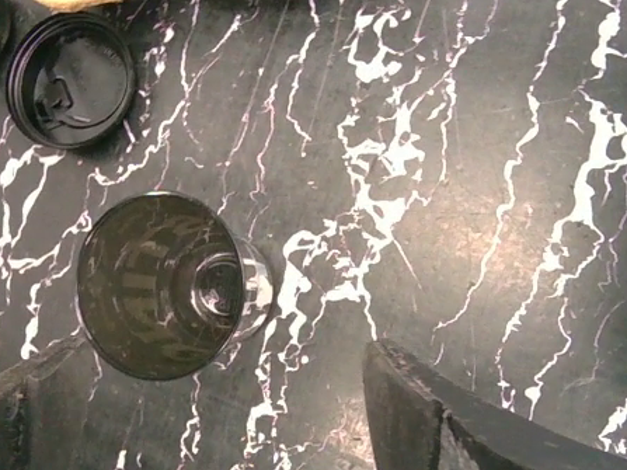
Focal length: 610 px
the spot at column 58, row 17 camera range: 39.9 centimetres
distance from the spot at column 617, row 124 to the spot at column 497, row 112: 5.9 centimetres
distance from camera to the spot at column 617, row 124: 33.0 centimetres
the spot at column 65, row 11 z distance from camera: 40.0 centimetres
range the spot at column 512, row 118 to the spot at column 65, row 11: 29.1 centimetres
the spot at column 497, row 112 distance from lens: 34.4 centimetres
